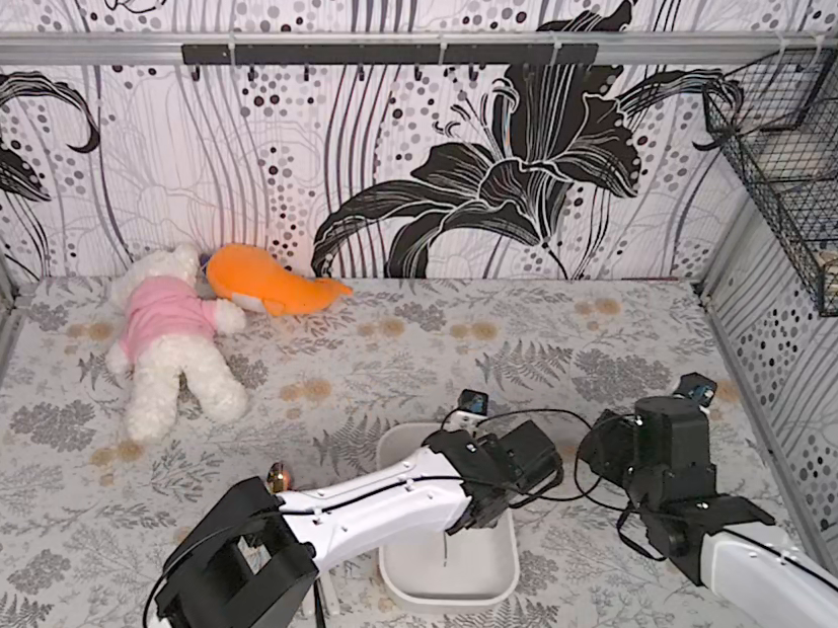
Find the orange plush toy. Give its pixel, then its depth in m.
(245, 272), 1.169 m
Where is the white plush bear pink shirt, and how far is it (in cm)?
(168, 333), 104.7 cm
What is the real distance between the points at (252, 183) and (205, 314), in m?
0.21
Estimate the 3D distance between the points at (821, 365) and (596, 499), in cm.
54.1
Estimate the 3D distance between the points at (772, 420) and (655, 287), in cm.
27.6
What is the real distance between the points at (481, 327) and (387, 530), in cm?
64.6
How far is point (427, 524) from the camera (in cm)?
61.7
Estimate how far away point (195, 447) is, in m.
1.05
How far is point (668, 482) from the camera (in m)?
0.68
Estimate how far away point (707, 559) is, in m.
0.61
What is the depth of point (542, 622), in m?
0.88
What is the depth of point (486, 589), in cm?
92.0
